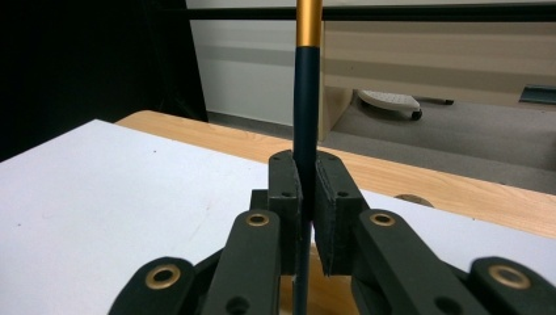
What's the range from the camera to the spot at (412, 59)?

1.186 m or so.

What's the range from the camera to the spot at (119, 88)?

1.183 m or so.

What's the range from the camera to the spot at (437, 93)?

1.216 m or so.

What's the range from the camera to the thin upright stick at (306, 99)?

0.090 m or so.

What's the range from the camera to the spot at (338, 40)?

1.282 m or so.

